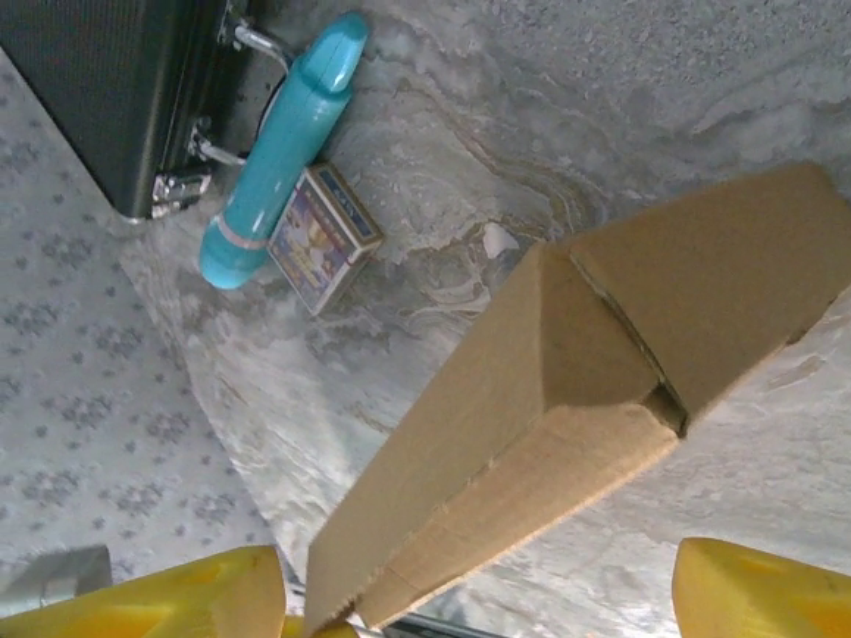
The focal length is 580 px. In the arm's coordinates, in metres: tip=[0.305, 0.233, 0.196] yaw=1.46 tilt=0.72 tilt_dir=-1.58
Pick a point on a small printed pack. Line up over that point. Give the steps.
Small printed pack: pixel (325, 237)
Going straight down, the gripper lands at: (572, 478)
Error right in the image ≈ -0.250 m
Error up in the image ≈ -0.031 m (as if seen from straight overhead; perspective puts the point's pixel above the landing spot)
Image right, in the arm's axes = (cos(yaw), sin(yaw)) = (cos(1.46), sin(1.46)) = (0.111, 0.994)
Image up, in the arm's axes = (-sin(yaw), cos(yaw)) = (-0.994, 0.111)
Move = error right * image right + error up * image up = -0.250 * (0.111, 0.994) + (-0.031) * (-0.994, 0.111) = (0.003, -0.252) m
Target = tip + move = (0.305, 0.233) + (0.003, -0.252) = (0.308, -0.019) m
Length of the move = sqrt(0.003^2 + (-0.252)^2) = 0.252 m
Lined up before moving (within 0.02 m)? 0.252 >= 0.02, so no
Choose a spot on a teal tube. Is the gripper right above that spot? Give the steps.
Teal tube: pixel (281, 155)
Going straight down, the gripper lands at: (572, 478)
Error right in the image ≈ -0.264 m
Error up in the image ≈ 0.018 m
Image right, in the arm's axes = (cos(yaw), sin(yaw)) = (cos(1.46), sin(1.46)) = (0.111, 0.994)
Image up, in the arm's axes = (-sin(yaw), cos(yaw)) = (-0.994, 0.111)
Move = error right * image right + error up * image up = -0.264 * (0.111, 0.994) + 0.018 * (-0.994, 0.111) = (-0.047, -0.260) m
Target = tip + move = (0.305, 0.233) + (-0.047, -0.260) = (0.258, -0.027) m
Length of the move = sqrt((-0.047)^2 + (-0.260)^2) = 0.264 m
Lined up (within 0.02 m)? 0.264 >= 0.02, so no
